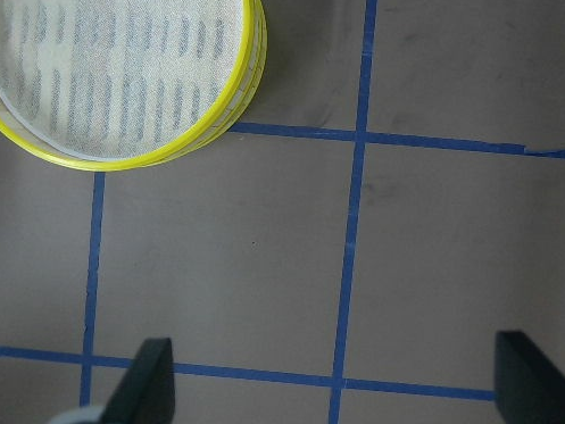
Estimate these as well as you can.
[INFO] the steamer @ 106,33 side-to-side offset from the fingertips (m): left: 0.156
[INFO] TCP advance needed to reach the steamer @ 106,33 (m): 0.262
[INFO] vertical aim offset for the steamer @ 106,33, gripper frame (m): up: 0.126
